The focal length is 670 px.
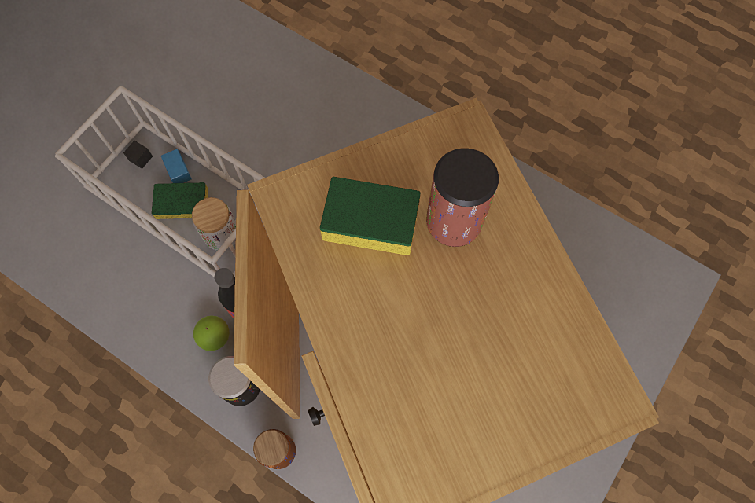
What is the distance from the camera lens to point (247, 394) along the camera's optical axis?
46.58 inches

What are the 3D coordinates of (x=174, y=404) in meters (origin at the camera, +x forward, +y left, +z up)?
(2.057, 0.624, -0.471)

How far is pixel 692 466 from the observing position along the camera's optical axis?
199.1 cm

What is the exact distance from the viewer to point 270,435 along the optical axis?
1.126 metres

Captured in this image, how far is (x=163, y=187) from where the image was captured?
4.505 feet

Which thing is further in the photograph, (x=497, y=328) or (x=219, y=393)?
(x=219, y=393)

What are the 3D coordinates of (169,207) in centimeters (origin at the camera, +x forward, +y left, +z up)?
(135.8, 42.3, 9.0)

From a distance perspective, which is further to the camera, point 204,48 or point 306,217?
point 204,48

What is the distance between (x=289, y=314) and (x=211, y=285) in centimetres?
26.0

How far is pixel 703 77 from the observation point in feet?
8.081

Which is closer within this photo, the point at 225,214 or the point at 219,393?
the point at 219,393

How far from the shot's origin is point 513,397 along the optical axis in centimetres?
71.7

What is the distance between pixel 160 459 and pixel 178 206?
0.993 meters

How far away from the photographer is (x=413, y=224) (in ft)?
2.452

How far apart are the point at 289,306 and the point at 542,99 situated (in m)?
1.612

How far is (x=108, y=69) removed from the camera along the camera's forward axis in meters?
1.506

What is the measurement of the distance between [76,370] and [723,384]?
2.020m
